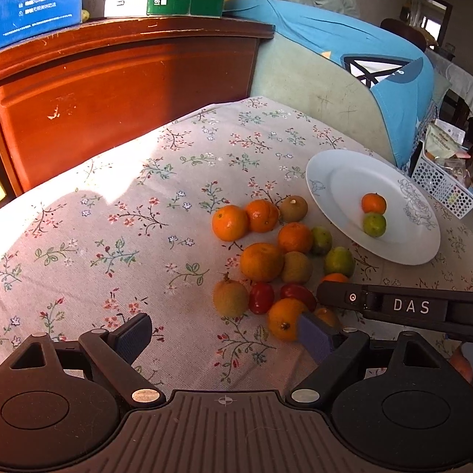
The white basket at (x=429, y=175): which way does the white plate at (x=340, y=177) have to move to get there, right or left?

Right.

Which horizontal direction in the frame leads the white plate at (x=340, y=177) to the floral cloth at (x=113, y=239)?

Left.

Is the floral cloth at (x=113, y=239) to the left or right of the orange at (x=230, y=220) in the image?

Left.

